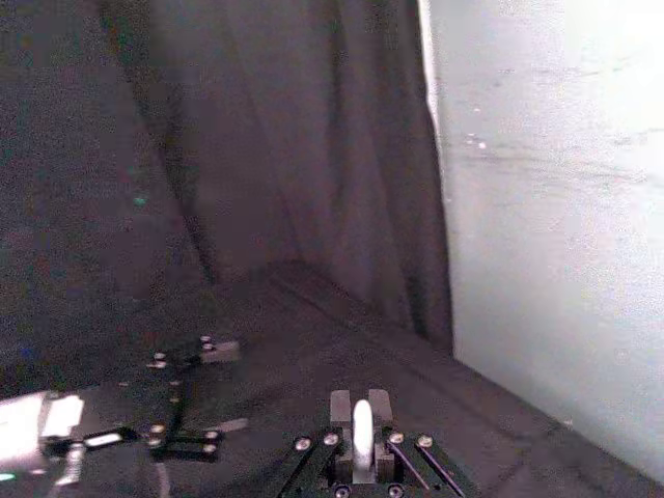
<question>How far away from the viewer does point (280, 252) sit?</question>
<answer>about 33.5 inches</answer>
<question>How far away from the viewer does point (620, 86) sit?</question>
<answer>about 19.9 inches</answer>
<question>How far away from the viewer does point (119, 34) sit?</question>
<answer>about 24.1 inches</answer>
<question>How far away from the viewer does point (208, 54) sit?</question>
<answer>about 26.4 inches</answer>
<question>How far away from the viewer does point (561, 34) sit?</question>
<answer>about 21.3 inches</answer>
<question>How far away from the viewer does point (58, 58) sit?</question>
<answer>about 23.3 inches</answer>
